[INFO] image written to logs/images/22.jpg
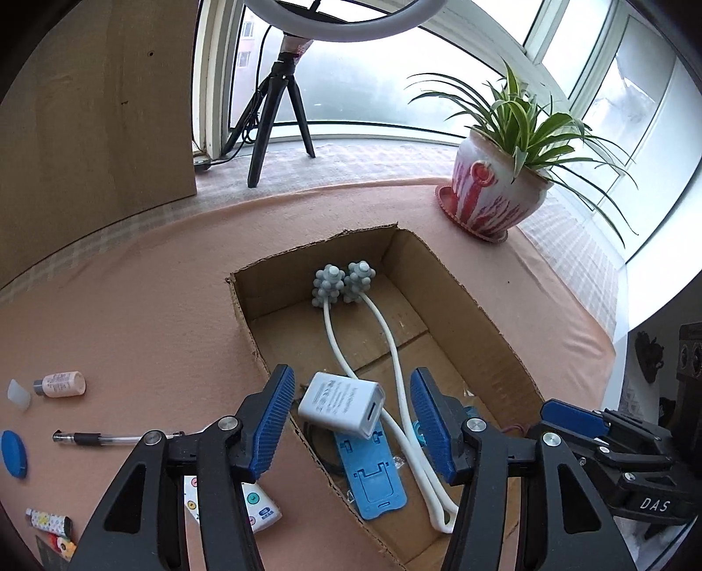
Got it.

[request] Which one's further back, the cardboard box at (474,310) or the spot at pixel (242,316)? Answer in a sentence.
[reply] Seen from the camera, of the cardboard box at (474,310) and the spot at pixel (242,316) the further one is the cardboard box at (474,310).
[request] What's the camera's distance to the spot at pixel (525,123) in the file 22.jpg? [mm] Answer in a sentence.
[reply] The camera sees the spot at pixel (525,123) in the file 22.jpg at a depth of 217 millimetres.
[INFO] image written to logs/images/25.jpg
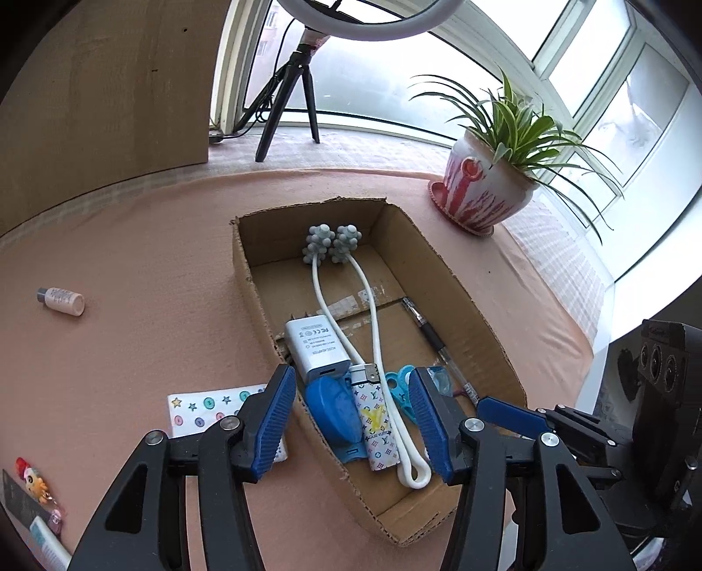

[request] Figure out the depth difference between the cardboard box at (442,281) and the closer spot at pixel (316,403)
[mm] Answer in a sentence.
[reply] The depth gap between the spot at pixel (316,403) and the farther cardboard box at (442,281) is 94 millimetres.
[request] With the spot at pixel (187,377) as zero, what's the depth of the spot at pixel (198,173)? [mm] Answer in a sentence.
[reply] From the camera, the spot at pixel (198,173) is more distant than the spot at pixel (187,377) by 125 millimetres.
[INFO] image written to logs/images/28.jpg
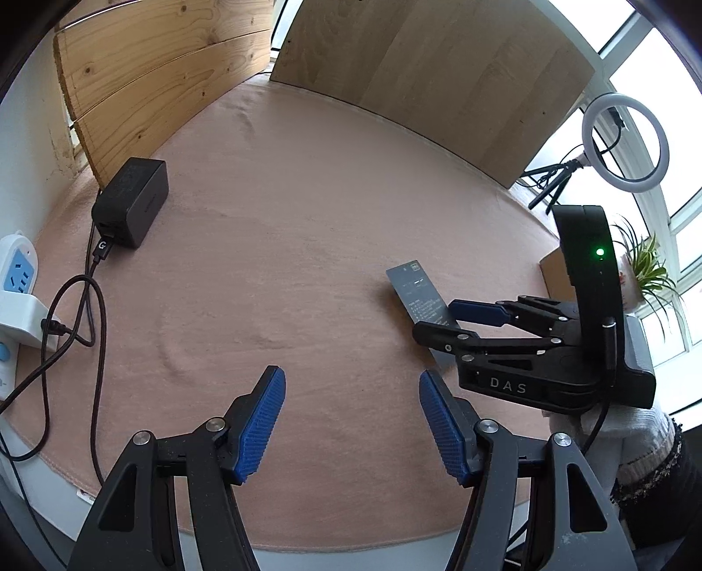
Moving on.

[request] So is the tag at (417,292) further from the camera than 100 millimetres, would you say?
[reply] Yes.
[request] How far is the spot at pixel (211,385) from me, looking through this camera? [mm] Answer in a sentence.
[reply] From where the picture was taken, the spot at pixel (211,385) is about 145 millimetres away.
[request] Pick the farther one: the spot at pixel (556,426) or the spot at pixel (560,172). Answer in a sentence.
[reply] When the spot at pixel (556,426) and the spot at pixel (560,172) are compared by camera distance, the farther is the spot at pixel (560,172).
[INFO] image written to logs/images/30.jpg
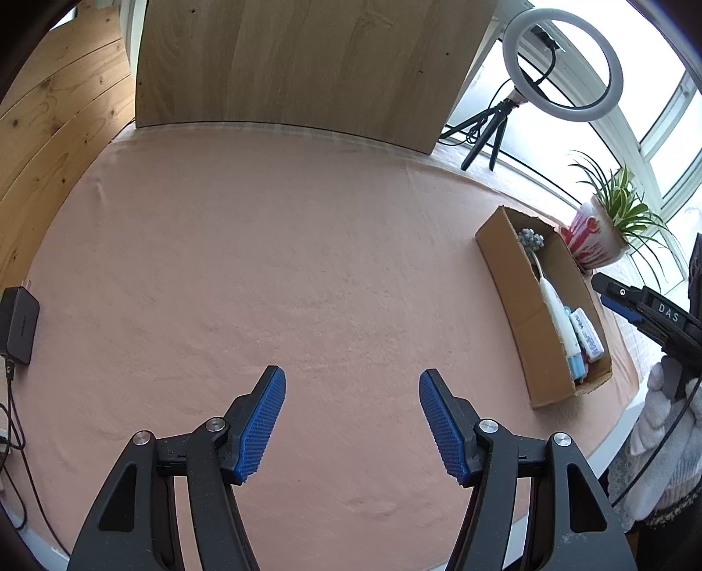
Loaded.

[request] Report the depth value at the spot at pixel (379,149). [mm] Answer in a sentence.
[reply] The image puts the spot at pixel (379,149) at a depth of 403 millimetres.
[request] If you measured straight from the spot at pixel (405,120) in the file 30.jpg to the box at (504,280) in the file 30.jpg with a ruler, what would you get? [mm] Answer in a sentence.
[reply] In the real scene, the spot at pixel (405,120) in the file 30.jpg and the box at (504,280) in the file 30.jpg are separated by 321 millimetres, point to point.
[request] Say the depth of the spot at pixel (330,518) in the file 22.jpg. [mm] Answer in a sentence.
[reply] The spot at pixel (330,518) in the file 22.jpg appears at a camera distance of 149 millimetres.
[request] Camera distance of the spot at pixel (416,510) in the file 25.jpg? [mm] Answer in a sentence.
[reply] The camera sees the spot at pixel (416,510) in the file 25.jpg at a depth of 145 millimetres.
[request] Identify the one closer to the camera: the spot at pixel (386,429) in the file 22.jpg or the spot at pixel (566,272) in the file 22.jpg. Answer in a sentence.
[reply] Of the spot at pixel (386,429) in the file 22.jpg and the spot at pixel (566,272) in the file 22.jpg, the one in front from the camera's view is the spot at pixel (386,429) in the file 22.jpg.
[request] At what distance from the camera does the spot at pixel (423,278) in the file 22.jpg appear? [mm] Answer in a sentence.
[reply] The range from the camera to the spot at pixel (423,278) in the file 22.jpg is 250 millimetres.
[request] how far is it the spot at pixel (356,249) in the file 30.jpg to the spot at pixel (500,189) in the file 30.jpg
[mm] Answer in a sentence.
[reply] Going straight from the spot at pixel (356,249) in the file 30.jpg to the spot at pixel (500,189) in the file 30.jpg covers 446 millimetres.
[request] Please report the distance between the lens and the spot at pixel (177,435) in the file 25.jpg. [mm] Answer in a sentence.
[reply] As far as I can tell, the spot at pixel (177,435) in the file 25.jpg is 128 millimetres from the camera.
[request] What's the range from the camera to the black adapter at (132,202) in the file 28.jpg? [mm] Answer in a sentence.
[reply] The estimated depth of the black adapter at (132,202) in the file 28.jpg from the camera is 129 millimetres.
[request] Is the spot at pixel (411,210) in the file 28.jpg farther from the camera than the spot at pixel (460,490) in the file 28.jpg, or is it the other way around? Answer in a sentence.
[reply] Comparing how far the spot at pixel (411,210) in the file 28.jpg and the spot at pixel (460,490) in the file 28.jpg are from the camera, the farther is the spot at pixel (411,210) in the file 28.jpg.
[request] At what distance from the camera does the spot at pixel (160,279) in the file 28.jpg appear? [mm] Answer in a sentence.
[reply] The spot at pixel (160,279) in the file 28.jpg has a depth from the camera of 157 millimetres.
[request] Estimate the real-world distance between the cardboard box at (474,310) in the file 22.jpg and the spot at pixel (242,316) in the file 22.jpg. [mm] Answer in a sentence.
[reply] The cardboard box at (474,310) in the file 22.jpg and the spot at pixel (242,316) in the file 22.jpg sit about 183 millimetres from each other.
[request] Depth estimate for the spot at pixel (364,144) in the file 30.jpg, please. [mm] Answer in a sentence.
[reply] Seen from the camera, the spot at pixel (364,144) in the file 30.jpg lies at a depth of 398 millimetres.
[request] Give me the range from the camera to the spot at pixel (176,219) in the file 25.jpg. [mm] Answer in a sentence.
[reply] The spot at pixel (176,219) in the file 25.jpg appears at a camera distance of 245 millimetres.
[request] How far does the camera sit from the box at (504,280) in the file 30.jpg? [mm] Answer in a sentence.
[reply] The distance between the lens and the box at (504,280) in the file 30.jpg is 300 millimetres.
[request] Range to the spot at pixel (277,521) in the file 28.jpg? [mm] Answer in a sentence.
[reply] The range from the camera to the spot at pixel (277,521) in the file 28.jpg is 122 millimetres.
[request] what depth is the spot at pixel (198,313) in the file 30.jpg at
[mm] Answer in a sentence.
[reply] Measured from the camera, the spot at pixel (198,313) in the file 30.jpg is 192 millimetres away.
